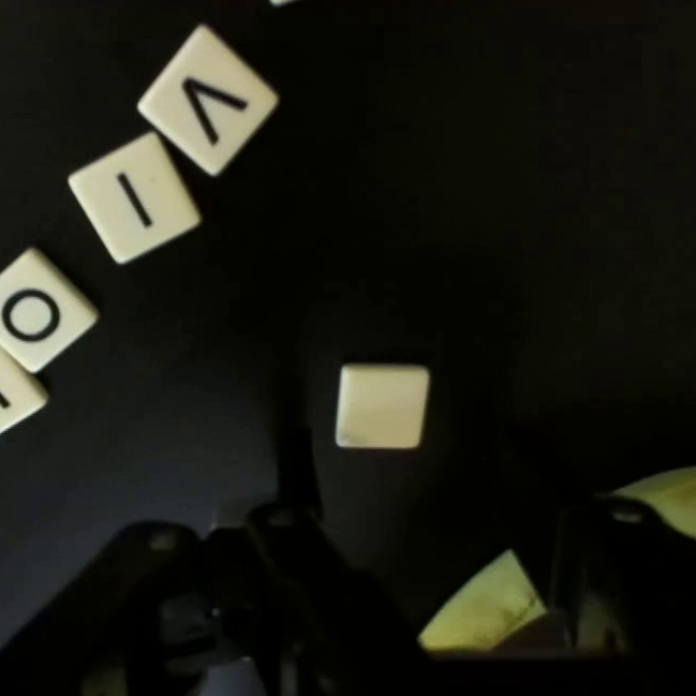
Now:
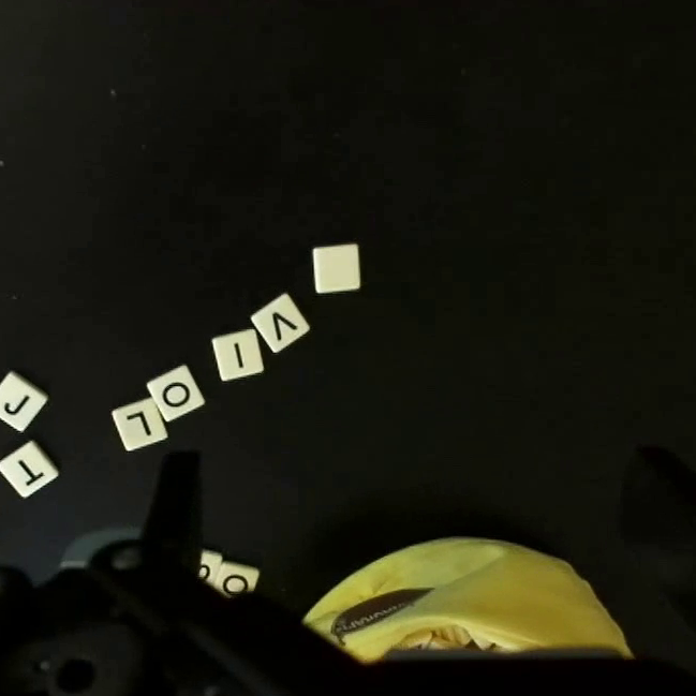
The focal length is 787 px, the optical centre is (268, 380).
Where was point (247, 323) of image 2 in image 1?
[133, 121]
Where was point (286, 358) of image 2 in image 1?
[241, 177]
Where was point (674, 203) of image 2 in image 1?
out of view
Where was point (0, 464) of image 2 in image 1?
out of view
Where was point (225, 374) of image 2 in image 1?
[121, 250]
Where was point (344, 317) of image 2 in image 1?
[354, 53]
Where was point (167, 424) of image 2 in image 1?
[37, 377]
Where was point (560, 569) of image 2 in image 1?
out of view
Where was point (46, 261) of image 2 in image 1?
out of view
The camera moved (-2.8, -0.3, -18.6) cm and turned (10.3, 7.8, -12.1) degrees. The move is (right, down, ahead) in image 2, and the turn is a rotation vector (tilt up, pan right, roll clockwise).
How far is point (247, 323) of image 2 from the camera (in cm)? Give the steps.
In image 1: (133, 121)
Lens distortion: small
Without the rotation = (133, 121) rotated by (-10.3, -7.8, 12.1) degrees = (71, 232)
Parallax in x = 71 - 247 = -176 px
Pixels from centre = 71 - 268 = -197 px
Depth = (focal length * move right - pixels from centre * move ahead) / parallax = (787 * (-2.8) - (-197) * (-18.6)) / (-176) = (-2203.6 - 3664.2) / (-176) = -5867.8 / (-176) = 33.3 cm
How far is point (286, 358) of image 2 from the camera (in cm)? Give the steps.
In image 1: (241, 177)
Lens distortion: small
Without the rotation = (241, 177) rotated by (-10.3, -7.8, 12.1) degrees = (163, 308)
Parallax in x = 163 - 286 = -123 px
Pixels from centre = 163 - 268 = -105 px
Depth = (focal length * move right - pixels from centre * move ahead) / parallax = (787 * (-2.8) - (-105) * (-18.6)) / (-123) = (-2203.6 - 1953) / (-123) = -4156.6 / (-123) = 33.8 cm
